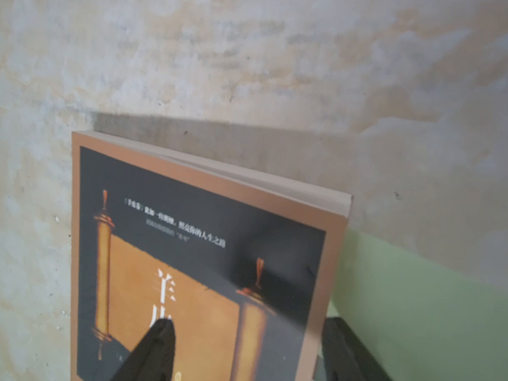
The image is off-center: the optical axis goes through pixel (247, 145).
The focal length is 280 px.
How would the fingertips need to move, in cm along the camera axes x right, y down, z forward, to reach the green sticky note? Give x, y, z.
(6.7, 0.3, 1.3)
